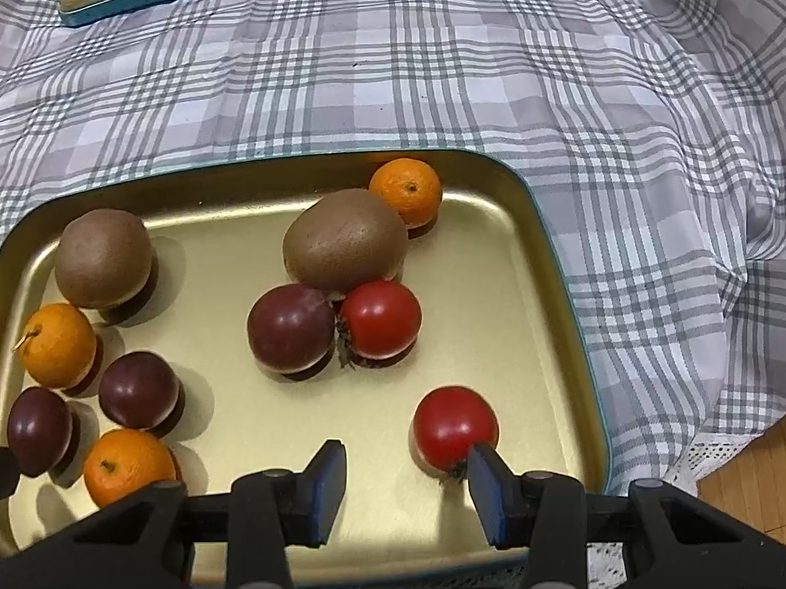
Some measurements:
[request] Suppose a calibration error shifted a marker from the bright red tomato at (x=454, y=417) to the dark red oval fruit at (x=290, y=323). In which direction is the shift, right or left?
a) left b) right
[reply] a) left
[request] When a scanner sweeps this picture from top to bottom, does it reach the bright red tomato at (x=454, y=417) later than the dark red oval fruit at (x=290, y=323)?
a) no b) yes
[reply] b) yes
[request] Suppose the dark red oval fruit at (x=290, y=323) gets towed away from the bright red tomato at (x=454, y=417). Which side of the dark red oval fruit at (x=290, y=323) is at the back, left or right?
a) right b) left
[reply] a) right
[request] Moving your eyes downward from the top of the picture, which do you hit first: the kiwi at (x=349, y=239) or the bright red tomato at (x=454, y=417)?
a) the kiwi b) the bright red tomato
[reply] a) the kiwi
